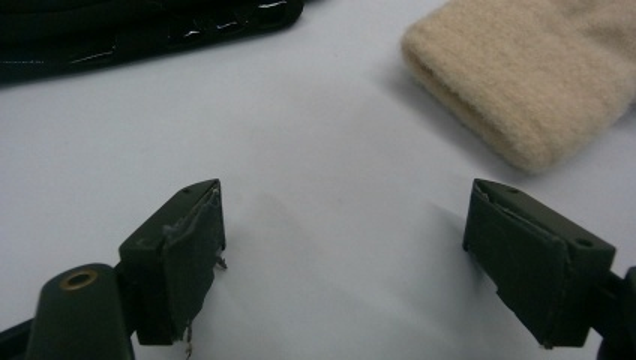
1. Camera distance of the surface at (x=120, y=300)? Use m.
The surface at (x=120, y=300) sits about 0.055 m away.
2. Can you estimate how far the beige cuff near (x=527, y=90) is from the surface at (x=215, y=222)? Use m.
Best guess: 0.108 m.
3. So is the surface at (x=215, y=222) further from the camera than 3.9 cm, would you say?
Yes
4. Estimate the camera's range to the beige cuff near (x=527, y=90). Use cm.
I'd say 10.9 cm.
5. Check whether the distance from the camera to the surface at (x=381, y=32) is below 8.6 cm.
No
